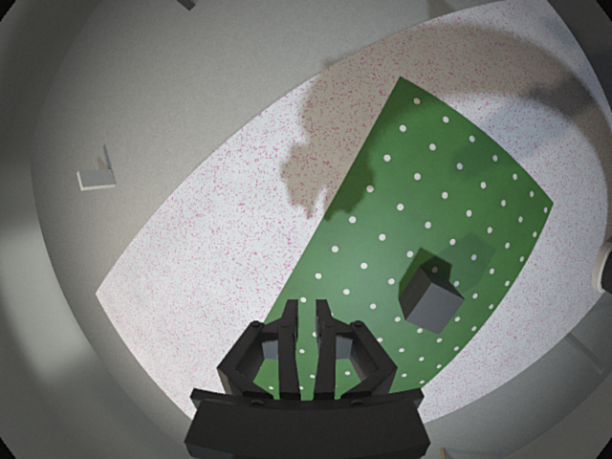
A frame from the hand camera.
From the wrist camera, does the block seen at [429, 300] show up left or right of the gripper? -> right
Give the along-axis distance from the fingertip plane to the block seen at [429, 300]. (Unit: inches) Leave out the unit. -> 1.7
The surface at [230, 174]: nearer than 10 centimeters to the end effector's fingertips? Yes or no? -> no
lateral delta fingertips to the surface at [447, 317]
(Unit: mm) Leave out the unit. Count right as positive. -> 139
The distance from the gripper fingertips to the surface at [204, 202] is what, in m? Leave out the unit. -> 0.198
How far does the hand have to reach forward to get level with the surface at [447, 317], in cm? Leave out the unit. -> 3.7
